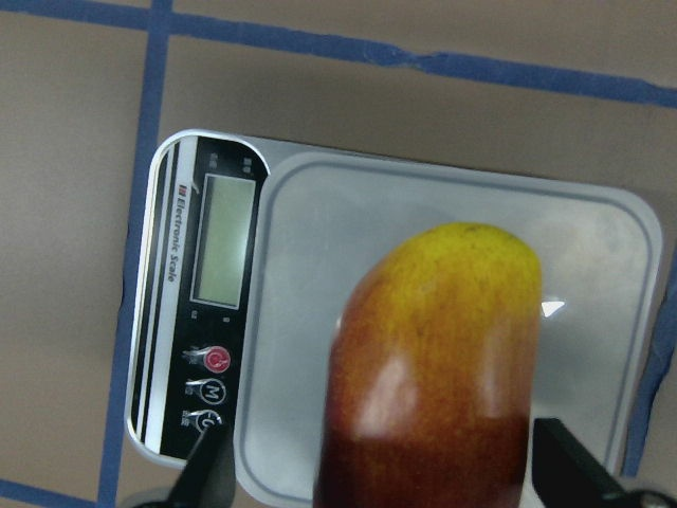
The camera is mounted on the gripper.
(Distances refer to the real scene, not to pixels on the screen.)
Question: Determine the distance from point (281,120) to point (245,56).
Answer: 3.2 centimetres

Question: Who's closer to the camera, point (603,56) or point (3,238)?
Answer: Point (603,56)

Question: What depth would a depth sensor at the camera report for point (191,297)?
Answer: 20.7 centimetres

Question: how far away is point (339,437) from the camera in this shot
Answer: 13.9 centimetres

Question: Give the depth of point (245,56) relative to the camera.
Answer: 21.6 centimetres

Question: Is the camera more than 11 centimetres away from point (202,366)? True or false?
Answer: True

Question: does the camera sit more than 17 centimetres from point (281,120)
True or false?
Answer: True

